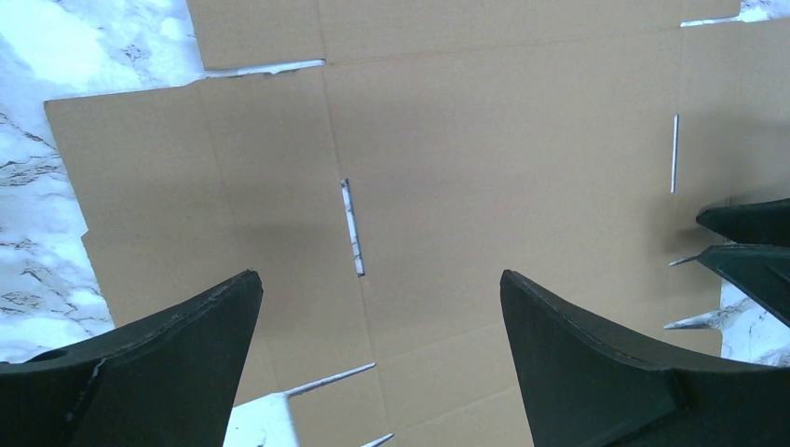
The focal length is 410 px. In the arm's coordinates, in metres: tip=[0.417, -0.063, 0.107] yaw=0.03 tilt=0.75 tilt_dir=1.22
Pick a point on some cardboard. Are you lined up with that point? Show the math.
Cardboard: pixel (495, 137)
Spot straight below the gripper: (332, 234)
Error right in the picture ≈ 0.103 m
Error up in the picture ≈ 0.056 m
Picture right, in the arm's axes = (cos(yaw), sin(yaw)) = (cos(0.03), sin(0.03)) = (1.000, 0.030)
Picture up, in the arm's axes = (-sin(yaw), cos(yaw)) = (-0.030, 1.000)
Move = error right × picture right + error up × picture up = 0.103 × (1.000, 0.030) + 0.056 × (-0.030, 1.000) = (0.101, 0.059) m
Goal = tip + move = (0.417, -0.063) + (0.101, 0.059) = (0.518, -0.004) m
Length of the move = √(0.101² + 0.059²) = 0.117 m
Lined up (within 0.02 m)? 0.117 ≥ 0.02, so no
